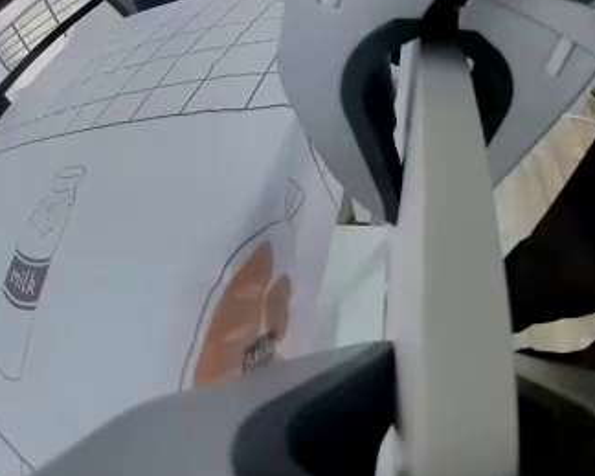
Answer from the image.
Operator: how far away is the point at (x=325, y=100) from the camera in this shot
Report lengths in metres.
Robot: 0.079 metres.
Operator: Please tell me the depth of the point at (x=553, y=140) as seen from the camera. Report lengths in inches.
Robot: 33.0 inches.
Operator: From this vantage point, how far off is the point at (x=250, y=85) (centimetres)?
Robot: 23.2 centimetres.
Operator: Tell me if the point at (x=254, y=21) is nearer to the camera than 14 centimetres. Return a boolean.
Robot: False
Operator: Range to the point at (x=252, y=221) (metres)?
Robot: 0.176 metres.
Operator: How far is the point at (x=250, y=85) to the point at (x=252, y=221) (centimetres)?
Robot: 13.4 centimetres.
